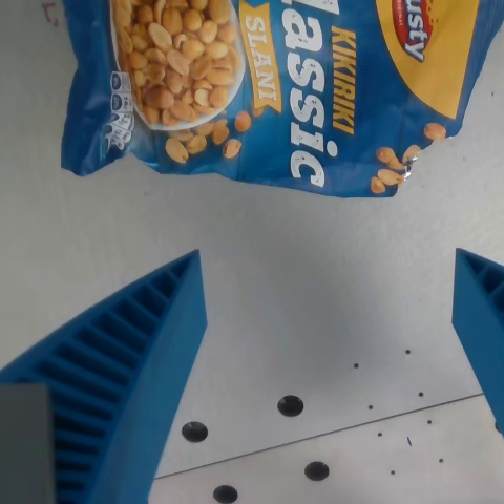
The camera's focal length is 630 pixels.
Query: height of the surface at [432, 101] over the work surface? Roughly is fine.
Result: 4 centimetres
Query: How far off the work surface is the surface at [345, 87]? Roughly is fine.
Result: 2 centimetres
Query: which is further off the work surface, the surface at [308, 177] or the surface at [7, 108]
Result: The surface at [308, 177]
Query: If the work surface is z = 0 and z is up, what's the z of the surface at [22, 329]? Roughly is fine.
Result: 0 centimetres
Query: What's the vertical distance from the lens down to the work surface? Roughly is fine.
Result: 36 centimetres
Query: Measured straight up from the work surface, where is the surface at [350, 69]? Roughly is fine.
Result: 2 centimetres
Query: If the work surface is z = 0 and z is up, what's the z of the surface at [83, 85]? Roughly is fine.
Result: 4 centimetres
